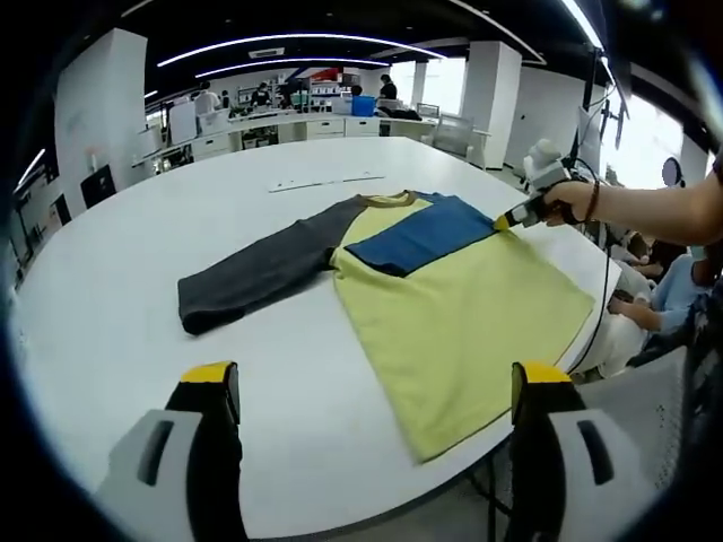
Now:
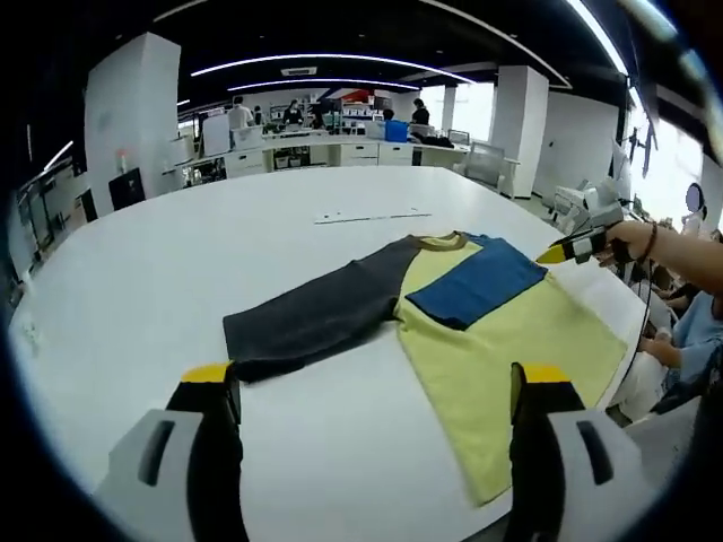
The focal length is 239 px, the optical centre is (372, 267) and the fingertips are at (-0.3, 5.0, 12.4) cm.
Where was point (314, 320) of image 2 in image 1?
[256, 274]
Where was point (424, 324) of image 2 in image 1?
[361, 272]
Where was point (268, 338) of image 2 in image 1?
[214, 293]
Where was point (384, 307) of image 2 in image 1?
[321, 257]
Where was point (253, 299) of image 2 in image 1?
[205, 263]
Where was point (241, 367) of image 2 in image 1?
[188, 319]
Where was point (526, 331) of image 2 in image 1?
[475, 280]
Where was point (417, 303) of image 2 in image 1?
[355, 253]
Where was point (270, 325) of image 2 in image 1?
[217, 283]
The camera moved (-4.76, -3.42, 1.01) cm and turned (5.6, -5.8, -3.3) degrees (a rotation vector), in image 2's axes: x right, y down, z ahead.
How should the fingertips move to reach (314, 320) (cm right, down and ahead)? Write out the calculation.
In image 1: (256, 274)
Lens distortion: too large to triangulate
Depth by eye ≈ 27.0 cm
Right of the camera ≈ -6.8 cm
Down from the camera ≈ 6.2 cm
Offset = (right, down, depth) − fingertips = (-6.8, 6.2, 27.0) − (-0.3, 5.0, 12.4) = (-6.5, 1.2, 14.6) cm
Between the fingers? no
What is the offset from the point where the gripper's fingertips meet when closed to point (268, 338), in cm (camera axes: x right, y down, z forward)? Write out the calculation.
In image 1: (214, 293)
Lens distortion: too large to triangulate
Depth by eye ≈ 24.0 cm
Right of the camera ≈ -11.6 cm
Down from the camera ≈ 7.9 cm
Offset = (right, down, depth) − fingertips = (-11.6, 7.9, 24.0) − (-0.3, 5.0, 12.4) = (-11.3, 2.9, 11.6) cm
Between the fingers? no
